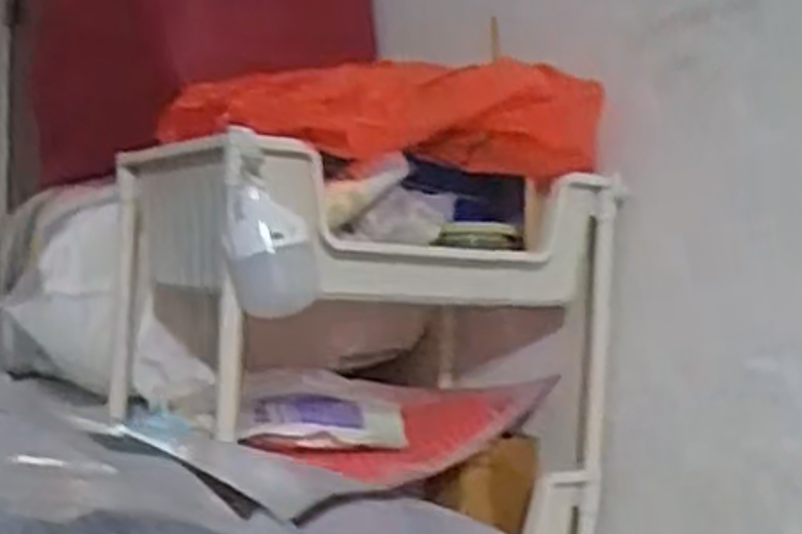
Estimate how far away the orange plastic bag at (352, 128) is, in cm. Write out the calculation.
Edges: (179, 95), (598, 131)
Physical size ~ 36.9 cm
Size in the image = sqrt((598 - 179)**2 + (131 - 95)**2) = 421 px
Focal length ~ 1120 px
Distance = focal length * physical size / size in the image = 1120 * 36.9 / 421 = 98.2 cm
